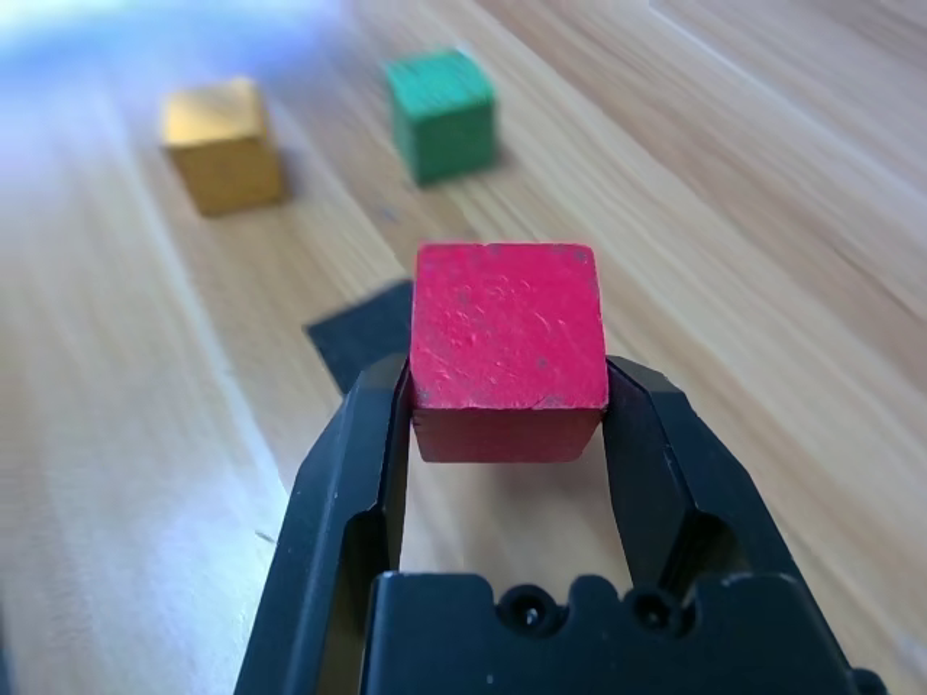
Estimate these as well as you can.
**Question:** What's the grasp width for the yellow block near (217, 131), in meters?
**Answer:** 0.039

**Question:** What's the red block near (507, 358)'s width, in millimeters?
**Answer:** 40

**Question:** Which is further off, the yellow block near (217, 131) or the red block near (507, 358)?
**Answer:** yellow block

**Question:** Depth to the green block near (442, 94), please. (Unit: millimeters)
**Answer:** 248

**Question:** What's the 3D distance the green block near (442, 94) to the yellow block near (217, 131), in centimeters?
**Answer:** 9.5

